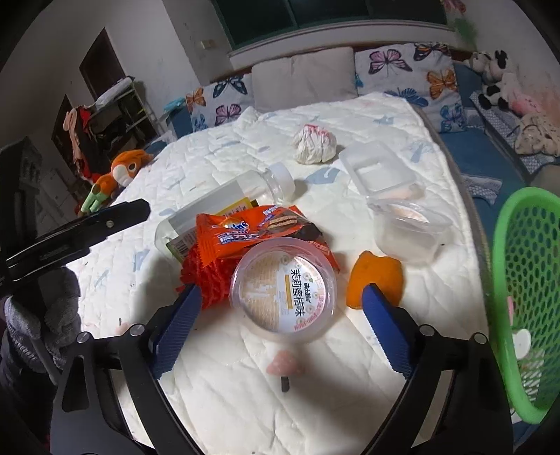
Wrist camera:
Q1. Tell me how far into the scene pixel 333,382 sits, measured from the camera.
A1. 111 mm

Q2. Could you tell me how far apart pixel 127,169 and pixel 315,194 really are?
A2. 624 mm

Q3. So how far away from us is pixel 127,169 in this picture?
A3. 544 mm

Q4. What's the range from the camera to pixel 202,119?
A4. 1204 mm

